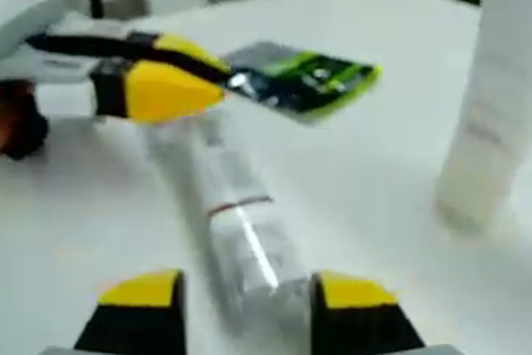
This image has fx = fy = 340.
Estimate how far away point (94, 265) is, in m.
0.134
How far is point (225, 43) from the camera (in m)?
0.408
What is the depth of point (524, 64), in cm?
9.5
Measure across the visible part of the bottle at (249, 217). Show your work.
True size ≈ 2.8 cm
Opposite edges: (210, 235), (276, 206)
Size in the image = √((276 - 210)² + (235 - 206)²) = 72 px
